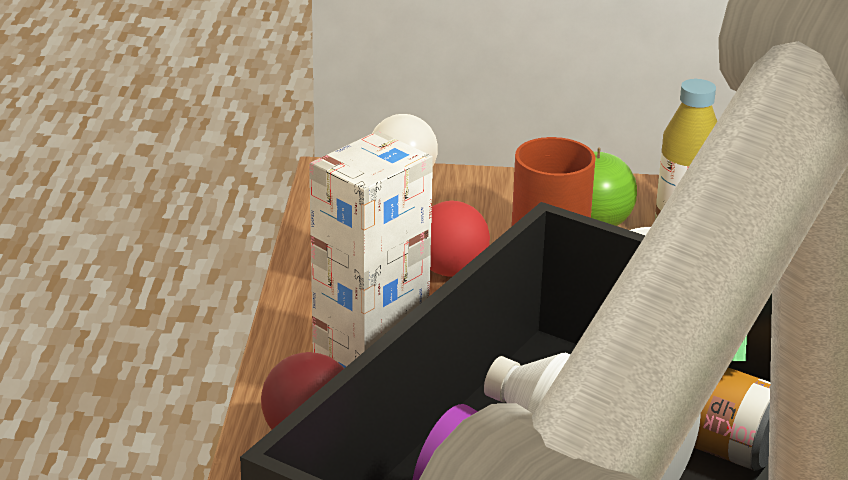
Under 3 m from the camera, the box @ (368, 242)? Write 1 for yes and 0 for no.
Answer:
1
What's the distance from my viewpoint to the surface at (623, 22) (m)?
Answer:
approx. 1.83 m
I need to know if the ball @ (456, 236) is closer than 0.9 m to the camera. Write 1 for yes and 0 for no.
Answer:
0
